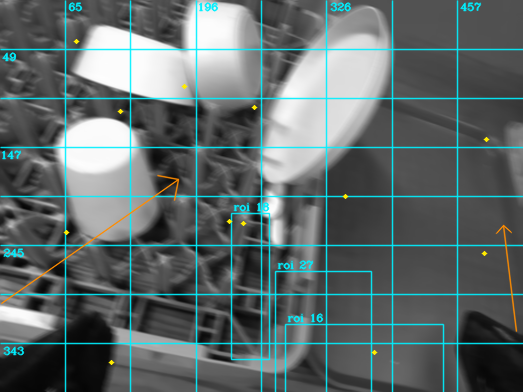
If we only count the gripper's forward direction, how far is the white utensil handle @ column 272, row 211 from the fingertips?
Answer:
24.4 cm
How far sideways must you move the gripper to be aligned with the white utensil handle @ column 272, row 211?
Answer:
Left by 1.3 cm
